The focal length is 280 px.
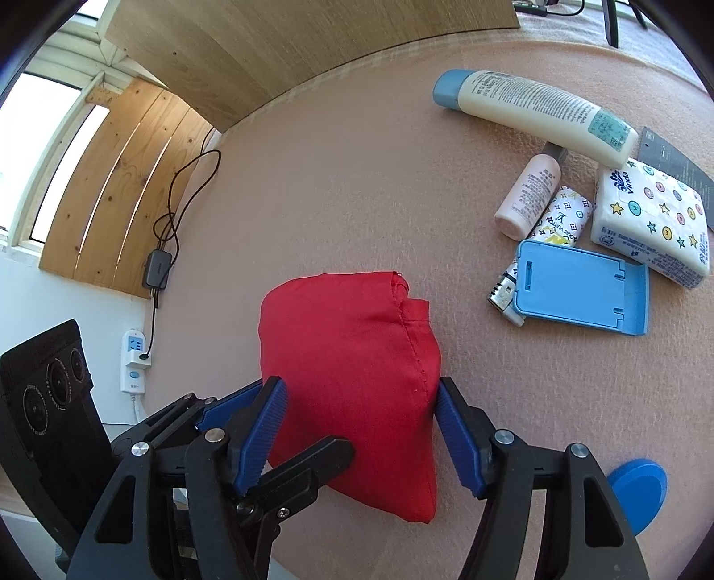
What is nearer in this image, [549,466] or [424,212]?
[549,466]

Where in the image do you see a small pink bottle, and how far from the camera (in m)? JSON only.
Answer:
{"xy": [526, 196], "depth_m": 0.110}

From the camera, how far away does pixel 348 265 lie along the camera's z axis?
0.606 feet

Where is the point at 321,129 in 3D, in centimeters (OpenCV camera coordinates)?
(-3.8, -18.7, 24.0)

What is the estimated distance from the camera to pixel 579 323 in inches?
3.83

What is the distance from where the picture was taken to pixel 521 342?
119 mm

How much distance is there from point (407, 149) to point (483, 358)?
0.154 m

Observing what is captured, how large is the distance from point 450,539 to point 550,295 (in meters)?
0.143

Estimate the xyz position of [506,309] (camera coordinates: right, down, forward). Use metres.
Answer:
(0.070, 0.000, 0.117)

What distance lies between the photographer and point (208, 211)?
0.348 m

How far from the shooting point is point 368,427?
0.351 ft

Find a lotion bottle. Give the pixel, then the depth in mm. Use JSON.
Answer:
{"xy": [535, 111], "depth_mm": 94}

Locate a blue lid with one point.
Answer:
(638,490)

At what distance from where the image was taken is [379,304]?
0.370 ft

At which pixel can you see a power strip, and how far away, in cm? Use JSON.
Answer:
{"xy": [134, 366], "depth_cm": 37.4}

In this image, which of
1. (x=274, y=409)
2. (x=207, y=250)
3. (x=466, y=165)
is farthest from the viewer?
(x=207, y=250)

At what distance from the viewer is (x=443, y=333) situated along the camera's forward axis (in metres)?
0.142

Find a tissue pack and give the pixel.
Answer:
(651, 218)

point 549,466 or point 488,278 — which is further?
point 488,278

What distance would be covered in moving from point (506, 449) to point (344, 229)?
17.0 cm

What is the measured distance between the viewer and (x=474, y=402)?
0.413ft

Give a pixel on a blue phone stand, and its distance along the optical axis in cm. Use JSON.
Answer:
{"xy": [584, 290], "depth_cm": 9.6}

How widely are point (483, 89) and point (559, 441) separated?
20.2 cm
